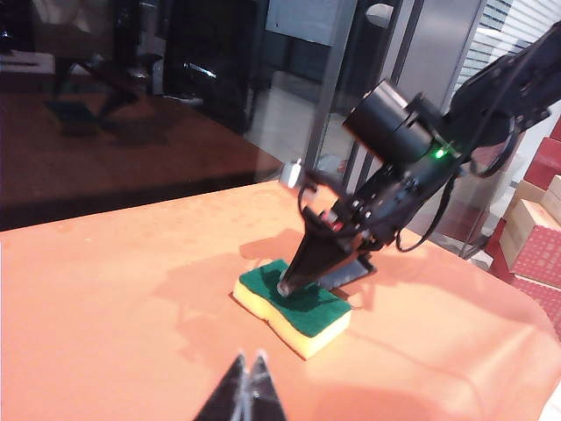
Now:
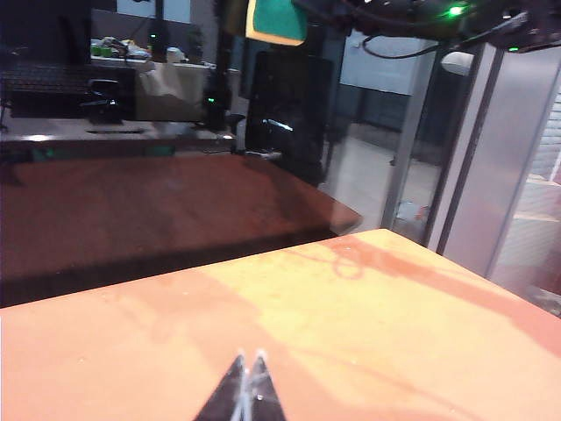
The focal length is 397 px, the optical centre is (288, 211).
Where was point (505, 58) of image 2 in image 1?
[422, 13]
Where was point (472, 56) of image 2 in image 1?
[391, 8]
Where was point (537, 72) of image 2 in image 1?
[451, 31]
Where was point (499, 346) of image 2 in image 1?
[400, 281]
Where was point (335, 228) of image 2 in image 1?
[259, 175]
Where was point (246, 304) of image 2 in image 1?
[160, 248]
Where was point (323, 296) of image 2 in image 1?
[241, 239]
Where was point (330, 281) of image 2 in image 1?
[248, 227]
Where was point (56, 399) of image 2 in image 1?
out of view
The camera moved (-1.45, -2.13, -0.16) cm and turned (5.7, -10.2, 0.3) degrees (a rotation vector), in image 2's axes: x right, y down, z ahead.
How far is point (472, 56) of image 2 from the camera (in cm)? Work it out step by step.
Same point in image 1: (391, 8)
Lens distortion: small
Corrected for the turn = (391, 8) rotated by (-5.7, 10.2, -0.3) degrees = (463, 44)
Parallax in y = 44 − 56 = -12 px
Pixels from centre = 44 − 211 = -167 px
Depth = (focal length × move down − pixels from centre × move ahead) ÷ parallax = (397 × (-2.13) − (-167) × (-0.16)) ÷ (-12) = (-845.61 − 26.72) ÷ (-12) = -872.33 ÷ (-12) = 72.7 cm
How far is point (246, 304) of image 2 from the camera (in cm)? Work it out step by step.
Same point in image 1: (160, 248)
Lens distortion: small
Corrected for the turn = (160, 248) rotated by (-5.7, 10.2, -0.3) degrees = (234, 287)
Parallax in y = 287 − 304 = -17 px
Pixels from centre = 287 − 211 = 76 px
Depth = (focal length × move down − pixels from centre × move ahead) ÷ parallax = (397 × (-2.13) − 76 × (-0.16)) ÷ (-17) = (-845.61 − (-12.16)) ÷ (-17) = -833.45 ÷ (-17) = 49.0 cm
